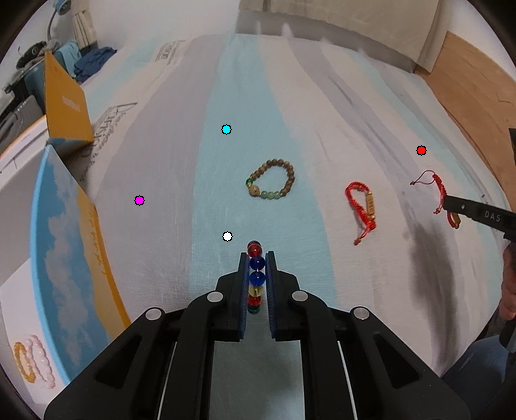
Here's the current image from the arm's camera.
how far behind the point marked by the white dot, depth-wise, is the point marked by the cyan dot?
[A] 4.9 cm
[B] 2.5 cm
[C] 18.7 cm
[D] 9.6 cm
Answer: [D]
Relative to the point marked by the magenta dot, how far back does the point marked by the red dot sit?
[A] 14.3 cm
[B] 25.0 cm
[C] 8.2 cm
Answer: [A]
